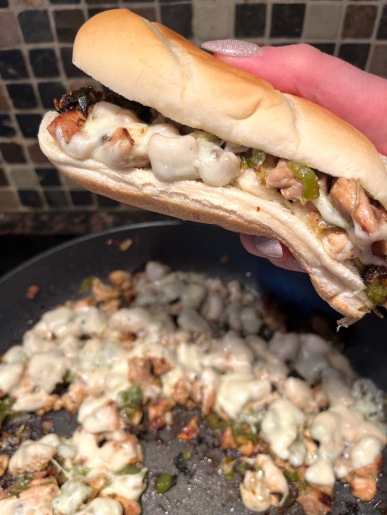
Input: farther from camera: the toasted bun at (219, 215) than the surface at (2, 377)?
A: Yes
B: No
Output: B
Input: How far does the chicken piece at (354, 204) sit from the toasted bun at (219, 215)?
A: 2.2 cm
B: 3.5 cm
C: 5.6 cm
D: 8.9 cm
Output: C
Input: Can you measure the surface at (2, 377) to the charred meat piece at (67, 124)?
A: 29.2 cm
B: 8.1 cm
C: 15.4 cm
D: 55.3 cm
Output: C
